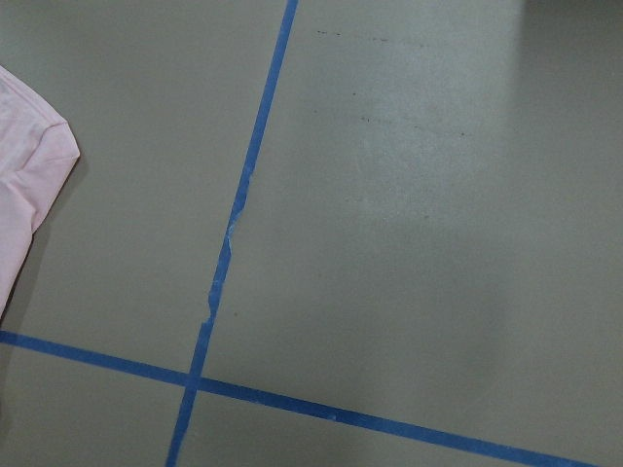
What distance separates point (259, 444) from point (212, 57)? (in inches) Approx. 13.2in.
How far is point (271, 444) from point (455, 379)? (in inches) Approx. 5.8in.
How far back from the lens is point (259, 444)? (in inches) Approx. 13.3in.
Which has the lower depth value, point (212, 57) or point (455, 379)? Point (455, 379).
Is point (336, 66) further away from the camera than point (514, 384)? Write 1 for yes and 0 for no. 1
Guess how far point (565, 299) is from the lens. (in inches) Approx. 13.7in.
